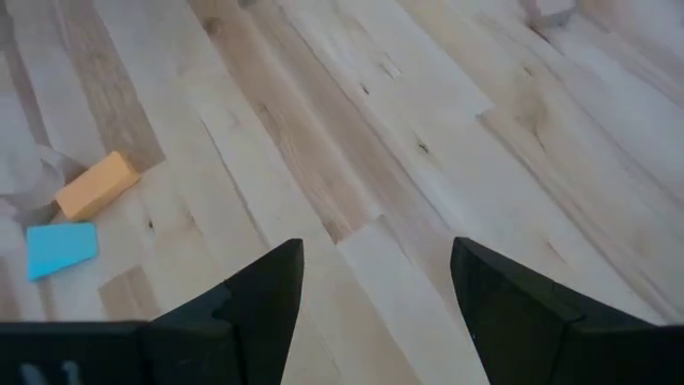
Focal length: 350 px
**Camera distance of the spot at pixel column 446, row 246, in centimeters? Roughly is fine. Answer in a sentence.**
I'd estimate 25 cm.

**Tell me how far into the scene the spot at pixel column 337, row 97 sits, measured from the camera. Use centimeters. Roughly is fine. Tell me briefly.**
Around 31 cm.

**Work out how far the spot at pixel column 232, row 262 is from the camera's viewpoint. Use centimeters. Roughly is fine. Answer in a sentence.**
The spot at pixel column 232, row 262 sits about 27 cm away.

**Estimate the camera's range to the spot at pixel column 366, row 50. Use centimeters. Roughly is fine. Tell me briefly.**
32 cm or so.

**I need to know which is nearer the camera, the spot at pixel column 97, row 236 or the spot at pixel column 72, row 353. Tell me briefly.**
the spot at pixel column 72, row 353

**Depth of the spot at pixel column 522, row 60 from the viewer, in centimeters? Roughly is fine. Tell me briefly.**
Around 30 cm.

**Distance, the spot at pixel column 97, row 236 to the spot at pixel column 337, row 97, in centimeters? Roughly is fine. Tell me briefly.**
Best guess: 23 cm.

